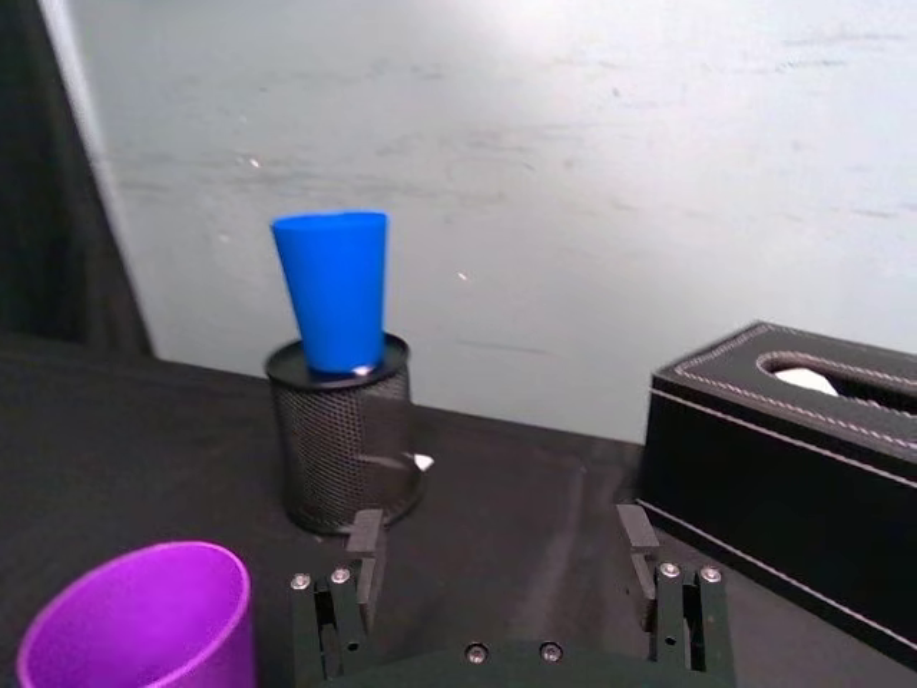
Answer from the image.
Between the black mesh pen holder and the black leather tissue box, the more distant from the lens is the black mesh pen holder.
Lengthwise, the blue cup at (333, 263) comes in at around 3.7 inches.
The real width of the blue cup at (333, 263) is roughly 1.9 inches.
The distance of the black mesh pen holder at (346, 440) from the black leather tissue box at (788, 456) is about 8.6 inches.
